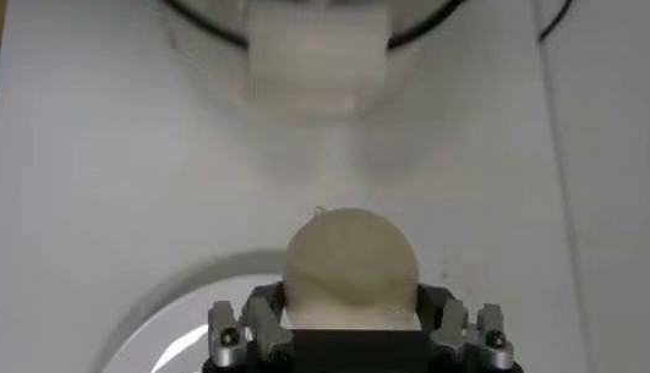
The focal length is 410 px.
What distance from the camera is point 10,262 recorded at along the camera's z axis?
0.367 m

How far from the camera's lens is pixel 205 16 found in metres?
0.254

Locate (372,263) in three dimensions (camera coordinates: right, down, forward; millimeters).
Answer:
(26, 42, 221)

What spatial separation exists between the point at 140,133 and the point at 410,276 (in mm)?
317

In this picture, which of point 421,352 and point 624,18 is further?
point 624,18

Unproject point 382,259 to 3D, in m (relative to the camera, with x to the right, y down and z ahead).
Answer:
(0.032, 0.041, 0.223)

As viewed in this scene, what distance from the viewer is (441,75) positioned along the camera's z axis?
477 millimetres

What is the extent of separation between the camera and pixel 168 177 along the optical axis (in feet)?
1.326

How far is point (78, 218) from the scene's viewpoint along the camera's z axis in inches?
15.13

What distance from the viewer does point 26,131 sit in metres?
0.399

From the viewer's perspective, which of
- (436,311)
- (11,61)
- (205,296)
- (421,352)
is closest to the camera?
(421,352)

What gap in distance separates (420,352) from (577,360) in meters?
0.375

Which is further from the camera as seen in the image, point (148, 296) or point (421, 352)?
point (148, 296)

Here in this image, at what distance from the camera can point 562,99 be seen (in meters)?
0.470

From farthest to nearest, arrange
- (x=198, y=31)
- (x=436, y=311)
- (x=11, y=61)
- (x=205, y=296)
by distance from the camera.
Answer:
(x=11, y=61) > (x=205, y=296) > (x=198, y=31) > (x=436, y=311)

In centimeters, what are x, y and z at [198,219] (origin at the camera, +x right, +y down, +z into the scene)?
(-12.3, 3.3, 39.8)

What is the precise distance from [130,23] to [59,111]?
0.119 metres

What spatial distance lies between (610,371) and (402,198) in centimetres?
27.0

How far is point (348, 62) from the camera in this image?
24.8 cm

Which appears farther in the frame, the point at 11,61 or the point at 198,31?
the point at 11,61

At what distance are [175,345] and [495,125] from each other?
1.340 ft

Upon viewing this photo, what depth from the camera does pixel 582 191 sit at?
1.430 feet

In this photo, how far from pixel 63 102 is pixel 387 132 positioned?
33.5 cm
